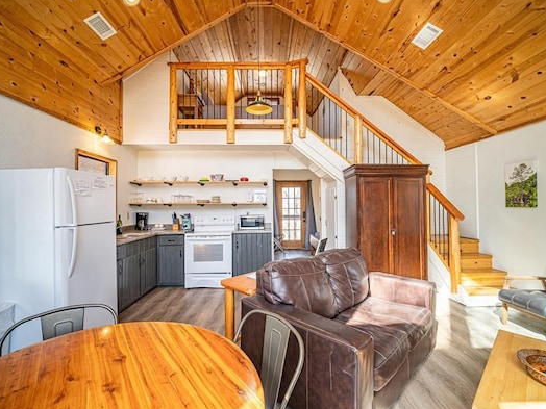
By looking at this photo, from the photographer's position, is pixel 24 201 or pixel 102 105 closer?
pixel 24 201

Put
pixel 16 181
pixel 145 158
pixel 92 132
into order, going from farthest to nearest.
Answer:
pixel 145 158 > pixel 92 132 > pixel 16 181

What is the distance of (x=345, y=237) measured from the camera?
168 inches

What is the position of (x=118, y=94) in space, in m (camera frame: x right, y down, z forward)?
(-2.54, -1.81, 4.27)

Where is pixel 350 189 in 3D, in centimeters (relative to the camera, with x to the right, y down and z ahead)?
(114, -22, 387)

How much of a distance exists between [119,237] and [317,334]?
10.9 ft

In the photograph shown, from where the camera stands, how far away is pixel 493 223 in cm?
409

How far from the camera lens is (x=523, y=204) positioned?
3579mm

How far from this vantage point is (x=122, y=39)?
3.19 metres

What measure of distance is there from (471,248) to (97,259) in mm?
5173

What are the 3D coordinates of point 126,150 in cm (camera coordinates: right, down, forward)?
(-259, -96, 461)

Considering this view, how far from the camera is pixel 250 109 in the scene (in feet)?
12.8

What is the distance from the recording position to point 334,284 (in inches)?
88.4

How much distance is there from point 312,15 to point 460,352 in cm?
410

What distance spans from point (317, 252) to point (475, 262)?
2.81 m

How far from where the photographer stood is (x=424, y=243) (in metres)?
3.59

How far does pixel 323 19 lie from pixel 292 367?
12.5 feet

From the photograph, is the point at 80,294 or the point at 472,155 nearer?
the point at 80,294

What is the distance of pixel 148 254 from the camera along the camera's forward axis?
13.5 feet

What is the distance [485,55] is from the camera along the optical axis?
2.90 metres

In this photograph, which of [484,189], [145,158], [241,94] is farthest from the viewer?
[241,94]

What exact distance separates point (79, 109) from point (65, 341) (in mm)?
3154

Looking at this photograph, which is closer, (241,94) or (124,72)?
(124,72)
